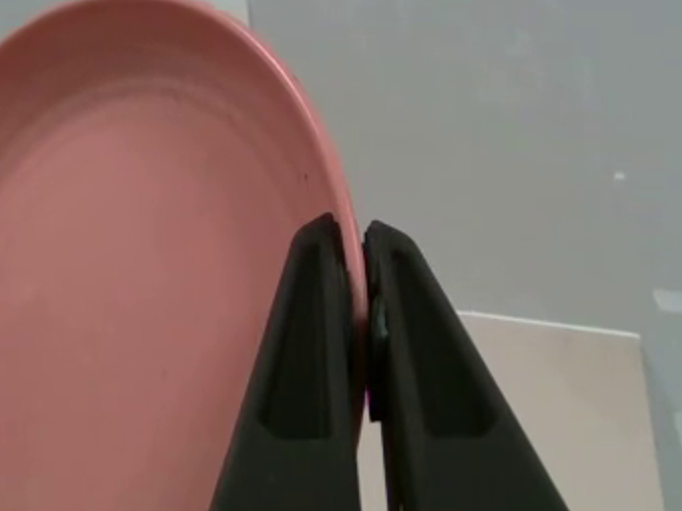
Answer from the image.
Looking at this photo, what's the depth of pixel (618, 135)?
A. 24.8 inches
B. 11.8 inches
A. 24.8 inches
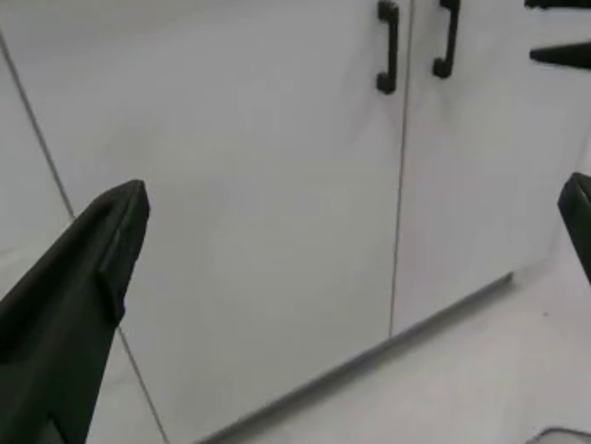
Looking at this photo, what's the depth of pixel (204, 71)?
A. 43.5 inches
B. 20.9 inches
B. 20.9 inches
